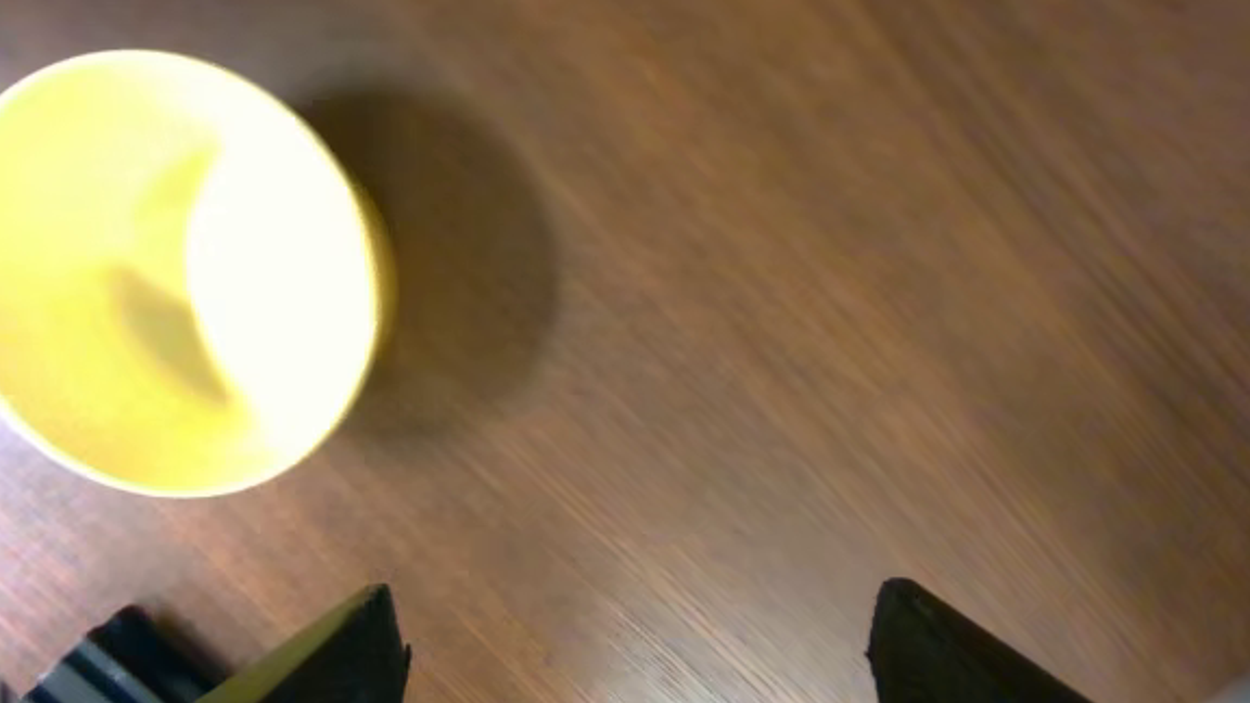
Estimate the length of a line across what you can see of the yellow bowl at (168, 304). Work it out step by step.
Physical size ≈ 12.0 cm
Edges: (168, 55), (168, 495)
Size in the image = 495 - 55 = 440 px
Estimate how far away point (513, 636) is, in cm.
25.7
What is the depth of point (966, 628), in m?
0.076
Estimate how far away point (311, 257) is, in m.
0.235
